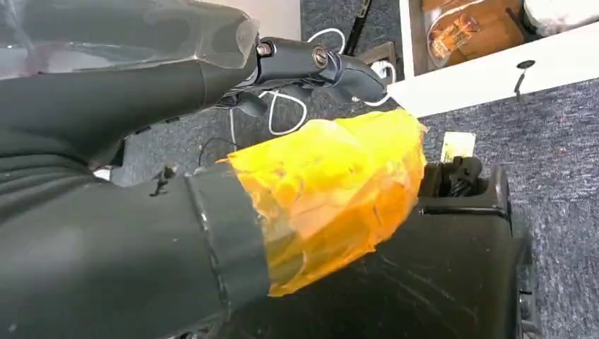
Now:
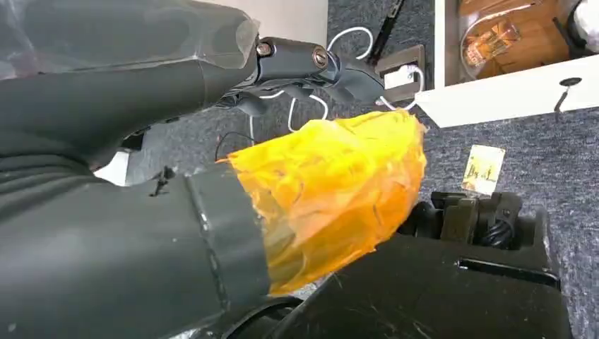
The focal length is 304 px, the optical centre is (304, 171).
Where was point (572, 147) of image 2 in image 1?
[535, 127]
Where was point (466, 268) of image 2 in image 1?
[429, 214]
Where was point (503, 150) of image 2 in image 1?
[474, 135]
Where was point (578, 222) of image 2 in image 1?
[546, 195]
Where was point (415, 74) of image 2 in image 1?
[387, 69]
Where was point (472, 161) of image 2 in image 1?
[446, 148]
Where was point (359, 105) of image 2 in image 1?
[336, 103]
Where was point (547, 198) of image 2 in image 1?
[516, 175]
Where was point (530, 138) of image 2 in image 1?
[497, 121]
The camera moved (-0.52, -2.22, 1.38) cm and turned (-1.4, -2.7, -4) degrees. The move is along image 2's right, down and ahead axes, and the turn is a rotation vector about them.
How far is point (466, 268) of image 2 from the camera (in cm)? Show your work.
Match in image 1: (429, 214)
Lens distortion: small
With the camera's turn undone = (429, 214) rotated by (1.4, 2.7, 4) degrees = (442, 217)
Disparity in y = 217 - 268 = -51 px
Pixels from centre = 217 - 171 = 46 px
Depth = (focal length * move down - pixels from centre * move ahead) / disparity = (304 * (-2.22) - 46 * 1.38) / (-51) = (-674.88 - 63.48) / (-51) = -738.36 / (-51) = 14.5 cm
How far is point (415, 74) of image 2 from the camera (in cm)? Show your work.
Match in image 1: (387, 69)
Lens distortion: small
With the camera's turn undone = (387, 69) rotated by (1.4, 2.7, 4) degrees = (411, 66)
Disparity in y = 66 - 74 = -8 px, too small to triangulate
Estimated depth ~ 65.9 cm
